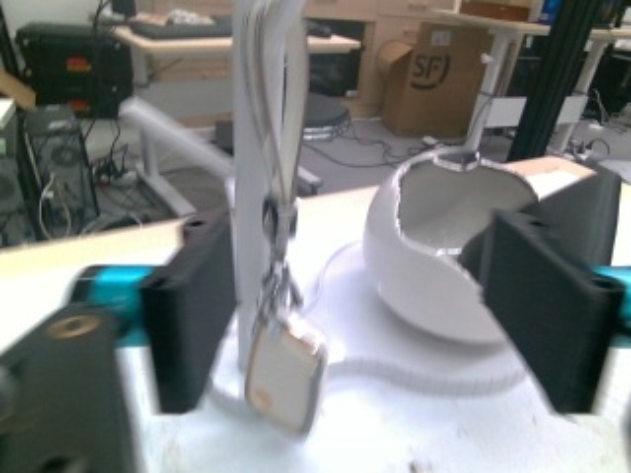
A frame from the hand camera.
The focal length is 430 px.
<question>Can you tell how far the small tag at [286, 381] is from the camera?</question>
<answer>approx. 191 millimeters</answer>
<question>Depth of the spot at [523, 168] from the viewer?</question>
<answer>approx. 640 millimeters</answer>
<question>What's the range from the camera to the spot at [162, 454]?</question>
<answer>approx. 217 millimeters</answer>
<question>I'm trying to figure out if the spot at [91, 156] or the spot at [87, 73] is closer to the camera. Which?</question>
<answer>the spot at [91, 156]</answer>
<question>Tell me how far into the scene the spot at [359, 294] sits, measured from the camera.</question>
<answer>approx. 317 millimeters</answer>
